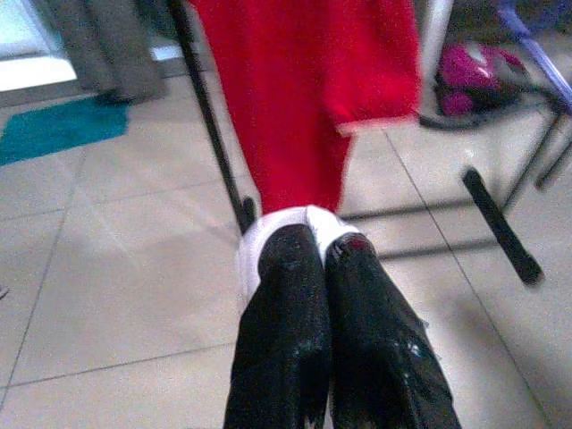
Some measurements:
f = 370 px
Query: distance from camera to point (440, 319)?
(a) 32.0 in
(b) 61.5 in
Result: a
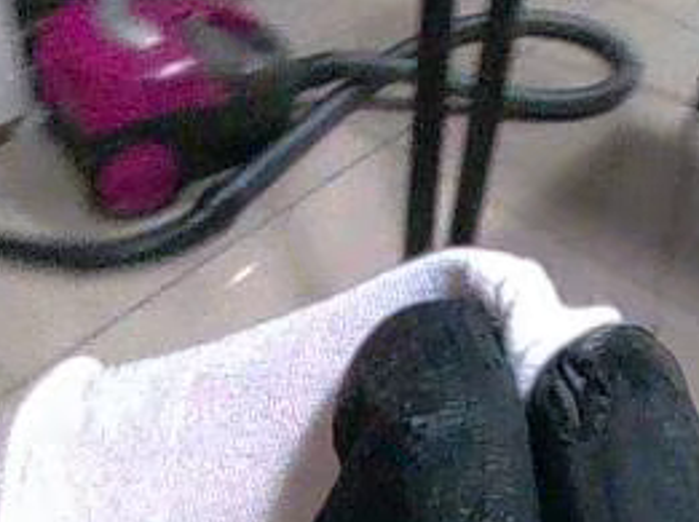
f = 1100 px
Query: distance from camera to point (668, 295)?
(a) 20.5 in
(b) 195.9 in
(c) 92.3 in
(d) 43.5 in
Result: d
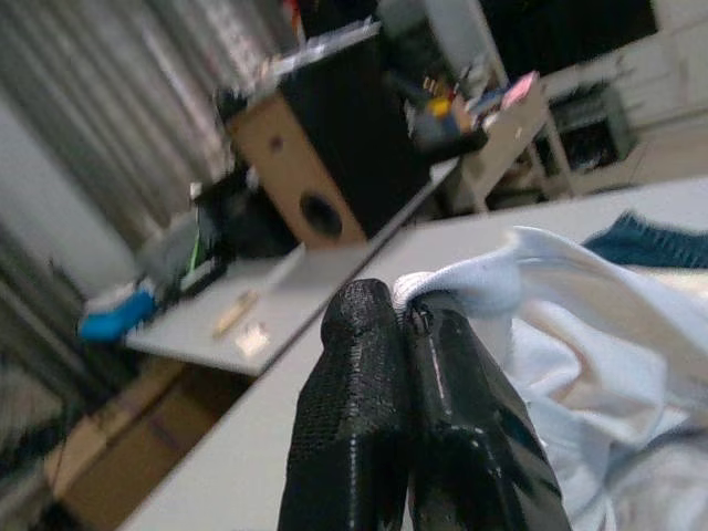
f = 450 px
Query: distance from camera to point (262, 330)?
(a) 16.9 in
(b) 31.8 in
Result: b
